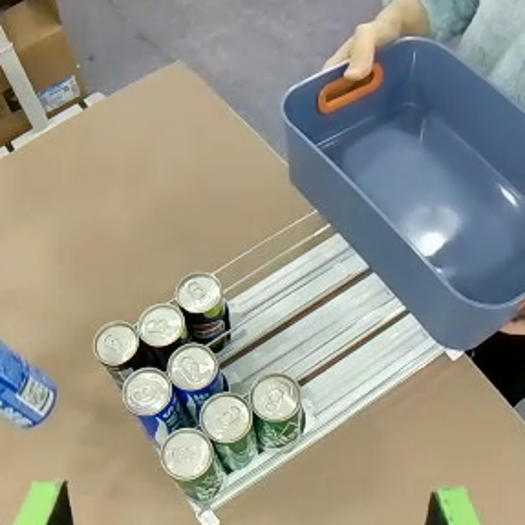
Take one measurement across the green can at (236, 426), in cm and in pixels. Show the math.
Actual size ≈ 4.5 cm
Endpoints: (213, 441), (252, 417)
Apparent size = sqrt((252 - 213)^2 + (441 - 417)^2) = 46 px
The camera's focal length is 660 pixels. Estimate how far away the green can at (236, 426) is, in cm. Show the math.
Distance from the camera = focal length * actual size / apparent size = 660 * 4.5 / 46 = 64.6 cm
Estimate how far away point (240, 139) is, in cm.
98.0
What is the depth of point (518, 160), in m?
0.589
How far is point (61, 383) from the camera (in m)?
0.830
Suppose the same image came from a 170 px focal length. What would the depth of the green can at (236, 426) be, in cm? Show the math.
Distance from the camera = focal length * actual size / apparent size = 170 * 4.5 / 46 = 16.6 cm
